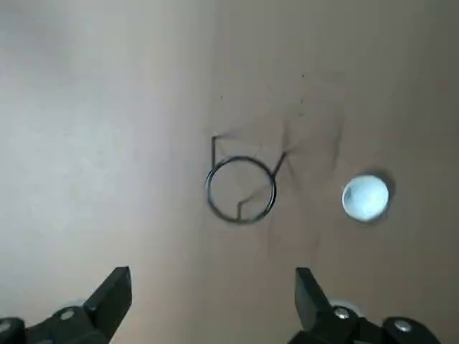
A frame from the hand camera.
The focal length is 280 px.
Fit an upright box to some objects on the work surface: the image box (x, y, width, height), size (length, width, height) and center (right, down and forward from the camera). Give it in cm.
1. white ball: [342, 175, 47, 46], [6.9, 6.1, 2.2], [20.4, 3.7, 41.9] cm

